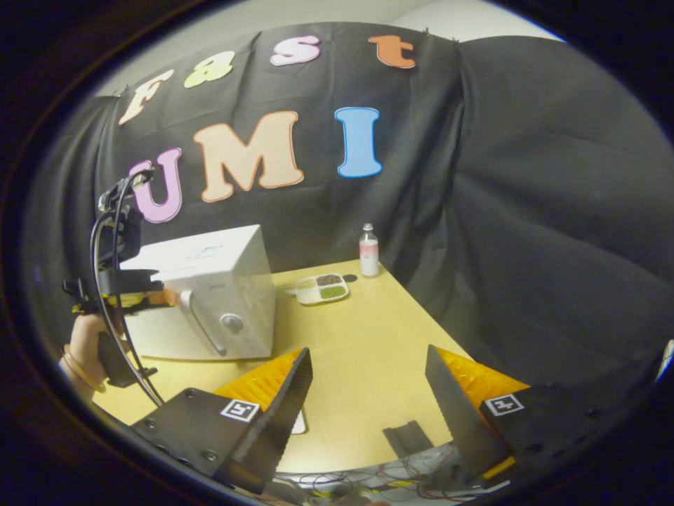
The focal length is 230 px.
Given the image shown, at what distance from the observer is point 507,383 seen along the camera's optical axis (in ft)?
0.221

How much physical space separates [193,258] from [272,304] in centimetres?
27.4

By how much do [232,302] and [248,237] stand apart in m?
0.195

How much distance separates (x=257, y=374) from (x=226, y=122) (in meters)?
0.851

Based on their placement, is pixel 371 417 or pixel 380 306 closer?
pixel 371 417

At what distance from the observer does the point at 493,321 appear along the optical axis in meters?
0.708

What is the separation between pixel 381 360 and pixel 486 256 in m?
0.631

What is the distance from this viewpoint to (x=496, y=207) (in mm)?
644

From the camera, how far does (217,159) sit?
0.644 m

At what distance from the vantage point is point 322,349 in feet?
1.467

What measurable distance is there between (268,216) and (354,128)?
466 mm

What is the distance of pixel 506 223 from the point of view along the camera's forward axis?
0.613 m

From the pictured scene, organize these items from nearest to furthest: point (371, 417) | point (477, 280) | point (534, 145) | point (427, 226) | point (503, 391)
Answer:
point (503, 391) → point (371, 417) → point (534, 145) → point (477, 280) → point (427, 226)

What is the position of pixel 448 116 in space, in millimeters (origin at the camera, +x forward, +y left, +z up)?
(695, -444, 662)

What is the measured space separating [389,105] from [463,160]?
0.390 meters

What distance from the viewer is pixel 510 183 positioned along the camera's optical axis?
0.566 metres

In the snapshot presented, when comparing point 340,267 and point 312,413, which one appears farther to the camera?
point 340,267

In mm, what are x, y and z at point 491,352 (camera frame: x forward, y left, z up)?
(713, -650, -487)

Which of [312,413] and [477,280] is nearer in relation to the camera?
[312,413]

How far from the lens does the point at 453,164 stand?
30.92 inches

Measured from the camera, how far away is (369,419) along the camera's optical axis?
0.854 ft

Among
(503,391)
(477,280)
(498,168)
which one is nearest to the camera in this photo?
(503,391)

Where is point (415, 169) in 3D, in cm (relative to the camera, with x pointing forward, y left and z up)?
(78.7, -29.9, 37.3)
